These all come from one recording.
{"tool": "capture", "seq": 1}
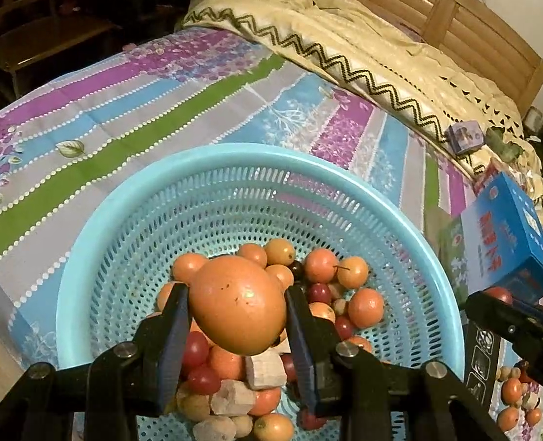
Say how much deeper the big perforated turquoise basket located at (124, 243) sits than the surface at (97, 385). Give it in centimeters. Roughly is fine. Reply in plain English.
Around 17 cm deeper.
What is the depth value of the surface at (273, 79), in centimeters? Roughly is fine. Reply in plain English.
Somewhere near 62 cm.
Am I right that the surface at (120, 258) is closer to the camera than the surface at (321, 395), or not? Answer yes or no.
no
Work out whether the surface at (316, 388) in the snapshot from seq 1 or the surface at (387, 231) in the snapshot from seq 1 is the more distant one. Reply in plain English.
Probably the surface at (387, 231) in the snapshot from seq 1.
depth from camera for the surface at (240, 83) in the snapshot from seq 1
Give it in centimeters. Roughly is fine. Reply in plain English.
Roughly 56 cm.
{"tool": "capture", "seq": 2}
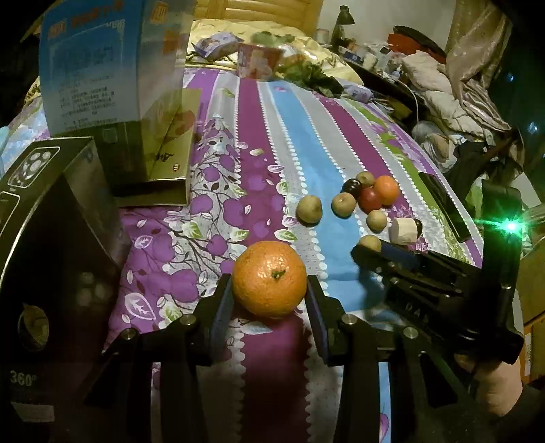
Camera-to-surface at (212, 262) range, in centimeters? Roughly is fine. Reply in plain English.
Estimated at 15 cm.
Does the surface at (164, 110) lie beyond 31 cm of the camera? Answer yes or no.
no
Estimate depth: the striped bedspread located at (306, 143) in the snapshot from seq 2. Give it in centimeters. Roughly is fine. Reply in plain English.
Approximately 29 cm.
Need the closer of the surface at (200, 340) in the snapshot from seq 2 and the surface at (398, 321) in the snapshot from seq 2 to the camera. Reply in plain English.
The surface at (200, 340) in the snapshot from seq 2, it seems.
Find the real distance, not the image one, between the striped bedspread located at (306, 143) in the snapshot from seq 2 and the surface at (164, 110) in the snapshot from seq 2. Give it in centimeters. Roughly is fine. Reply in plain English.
About 20 cm.
